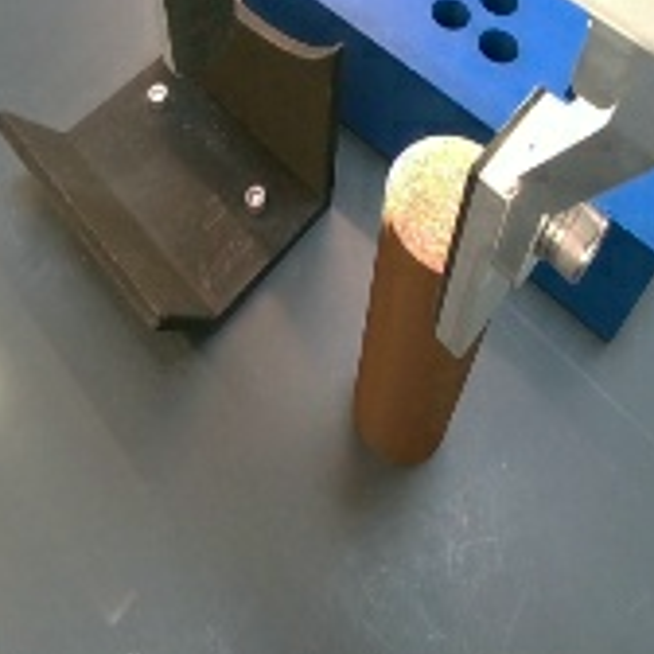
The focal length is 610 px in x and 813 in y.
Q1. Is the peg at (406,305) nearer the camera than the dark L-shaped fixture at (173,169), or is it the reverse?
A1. peg

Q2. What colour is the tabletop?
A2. The tabletop is grey.

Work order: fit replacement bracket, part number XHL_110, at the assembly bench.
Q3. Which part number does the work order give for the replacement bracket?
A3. The part number for the replacement bracket is XHL_110.

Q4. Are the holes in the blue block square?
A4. No, the holes in the blue block are round.

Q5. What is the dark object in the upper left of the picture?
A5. A dark angled bracket or fixture

